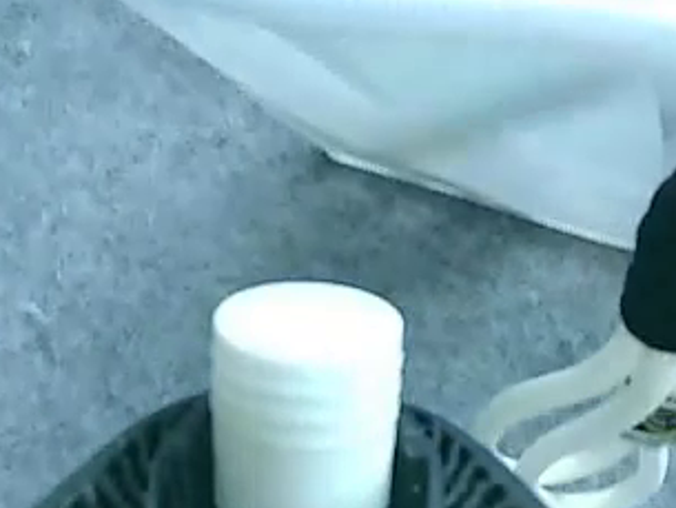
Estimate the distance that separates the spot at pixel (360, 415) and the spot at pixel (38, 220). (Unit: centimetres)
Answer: The distance is about 24 cm.
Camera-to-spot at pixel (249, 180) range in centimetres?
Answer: Around 33 cm.
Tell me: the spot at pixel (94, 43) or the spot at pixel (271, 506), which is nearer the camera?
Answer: It looks like the spot at pixel (271, 506) is nearer.
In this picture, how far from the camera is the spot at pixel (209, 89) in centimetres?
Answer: Estimated at 35 cm.
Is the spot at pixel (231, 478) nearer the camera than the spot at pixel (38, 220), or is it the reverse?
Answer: I'd say the spot at pixel (231, 478).
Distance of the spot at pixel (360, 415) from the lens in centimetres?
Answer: 11 cm, roughly.
